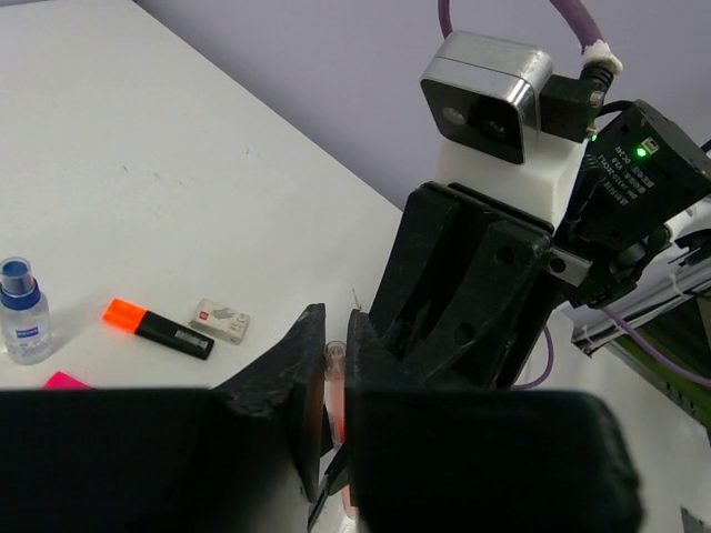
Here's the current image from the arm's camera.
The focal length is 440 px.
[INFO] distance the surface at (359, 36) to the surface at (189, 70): 28 centimetres.
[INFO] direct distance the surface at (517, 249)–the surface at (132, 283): 41 centimetres.
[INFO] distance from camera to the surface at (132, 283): 45 centimetres.
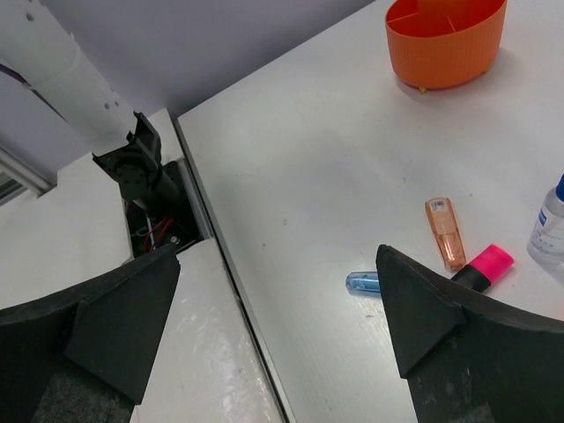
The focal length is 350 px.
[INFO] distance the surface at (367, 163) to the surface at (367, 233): 11 centimetres.
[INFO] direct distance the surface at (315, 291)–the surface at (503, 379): 33 centimetres.
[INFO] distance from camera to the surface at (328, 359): 34 centimetres.
